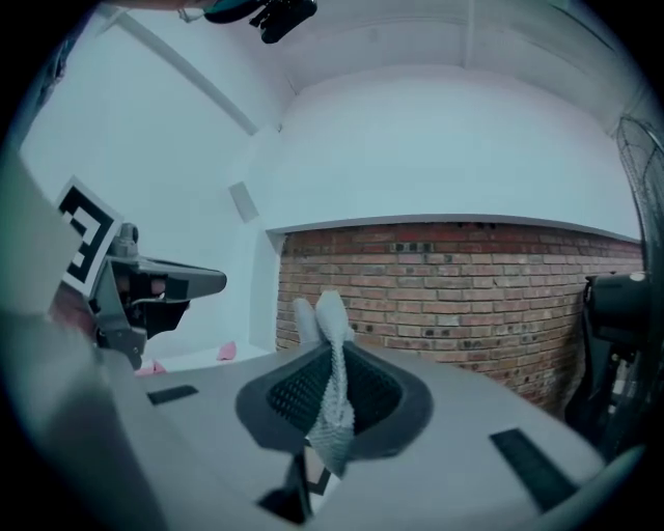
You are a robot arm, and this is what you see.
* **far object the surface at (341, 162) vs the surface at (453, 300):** The surface at (341, 162)
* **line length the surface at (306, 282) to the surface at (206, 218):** 66.4 cm
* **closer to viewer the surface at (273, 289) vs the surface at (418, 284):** The surface at (418, 284)
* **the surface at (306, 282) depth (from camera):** 90.1 cm
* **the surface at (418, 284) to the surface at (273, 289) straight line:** 83.7 cm
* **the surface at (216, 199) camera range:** 71.1 cm
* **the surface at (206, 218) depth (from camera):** 67.0 cm
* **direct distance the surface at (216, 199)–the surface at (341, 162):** 73.9 cm
